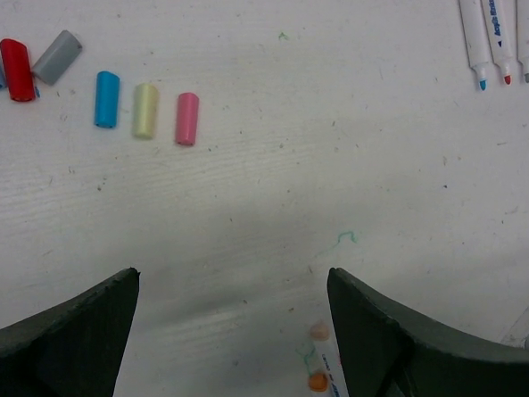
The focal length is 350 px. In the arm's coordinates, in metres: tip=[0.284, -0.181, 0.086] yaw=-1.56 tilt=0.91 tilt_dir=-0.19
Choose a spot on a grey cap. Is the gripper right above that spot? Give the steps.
Grey cap: pixel (66, 48)
Spot straight below the gripper: (212, 259)
Error right in the image ≈ -0.085 m
Error up in the image ≈ 0.121 m
Image right, in the arm's axes = (cos(yaw), sin(yaw)) = (cos(-1.56), sin(-1.56)) = (0.011, -1.000)
Image up, in the arm's axes = (-sin(yaw), cos(yaw)) = (1.000, 0.011)
Move = error right × image right + error up × image up = -0.085 × (0.011, -1.000) + 0.121 × (1.000, 0.011) = (0.120, 0.086) m
Target = tip + move = (0.284, -0.181) + (0.120, 0.086) = (0.404, -0.095) m
Distance to move = √(0.120² + 0.086²) = 0.148 m
Lined up (within 0.02 m)? 0.148 ≥ 0.02, so no
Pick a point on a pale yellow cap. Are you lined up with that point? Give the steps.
Pale yellow cap: pixel (145, 91)
Spot straight below the gripper: (212, 259)
Error right in the image ≈ -0.042 m
Error up in the image ≈ 0.101 m
Image right, in the arm's axes = (cos(yaw), sin(yaw)) = (cos(-1.56), sin(-1.56)) = (0.011, -1.000)
Image up, in the arm's axes = (-sin(yaw), cos(yaw)) = (1.000, 0.011)
Move = error right × image right + error up × image up = -0.042 × (0.011, -1.000) + 0.101 × (1.000, 0.011) = (0.101, 0.043) m
Target = tip + move = (0.284, -0.181) + (0.101, 0.043) = (0.385, -0.138) m
Distance to move = √(0.101² + 0.043²) = 0.110 m
Lined up (within 0.02 m)? 0.110 ≥ 0.02, so no
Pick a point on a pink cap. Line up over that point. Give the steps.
Pink cap: pixel (186, 115)
Spot straight below the gripper: (212, 259)
Error right in the image ≈ -0.017 m
Error up in the image ≈ 0.089 m
Image right, in the arm's axes = (cos(yaw), sin(yaw)) = (cos(-1.56), sin(-1.56)) = (0.011, -1.000)
Image up, in the arm's axes = (-sin(yaw), cos(yaw)) = (1.000, 0.011)
Move = error right × image right + error up × image up = -0.017 × (0.011, -1.000) + 0.089 × (1.000, 0.011) = (0.089, 0.018) m
Target = tip + move = (0.284, -0.181) + (0.089, 0.018) = (0.373, -0.163) m
Distance to move = √(0.089² + 0.018²) = 0.091 m
Lined up before the move (within 0.02 m)? 0.091 ≥ 0.02, so no
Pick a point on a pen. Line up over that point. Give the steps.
Pen: pixel (475, 28)
Spot straight below the gripper: (212, 259)
Error right in the image ≈ 0.211 m
Error up in the image ≈ 0.183 m
Image right, in the arm's axes = (cos(yaw), sin(yaw)) = (cos(-1.56), sin(-1.56)) = (0.011, -1.000)
Image up, in the arm's axes = (-sin(yaw), cos(yaw)) = (1.000, 0.011)
Move = error right × image right + error up × image up = 0.211 × (0.011, -1.000) + 0.183 × (1.000, 0.011) = (0.185, -0.209) m
Target = tip + move = (0.284, -0.181) + (0.185, -0.209) = (0.469, -0.390) m
Distance to move = √(0.185² + (-0.209)²) = 0.279 m
Lined up before the move (within 0.02 m)? 0.279 ≥ 0.02, so no
